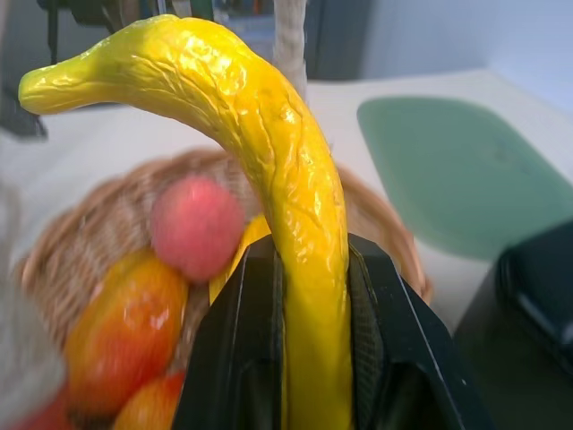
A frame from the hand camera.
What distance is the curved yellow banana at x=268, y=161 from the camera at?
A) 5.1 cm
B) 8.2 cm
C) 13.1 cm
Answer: B) 8.2 cm
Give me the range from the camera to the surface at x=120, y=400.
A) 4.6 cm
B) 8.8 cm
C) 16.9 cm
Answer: C) 16.9 cm
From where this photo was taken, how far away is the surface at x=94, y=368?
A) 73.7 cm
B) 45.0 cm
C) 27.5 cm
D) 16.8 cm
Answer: D) 16.8 cm
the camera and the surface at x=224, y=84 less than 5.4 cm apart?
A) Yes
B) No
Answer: B) No
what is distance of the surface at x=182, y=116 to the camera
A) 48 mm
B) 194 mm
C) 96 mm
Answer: C) 96 mm
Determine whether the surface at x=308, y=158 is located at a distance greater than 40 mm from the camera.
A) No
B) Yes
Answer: B) Yes
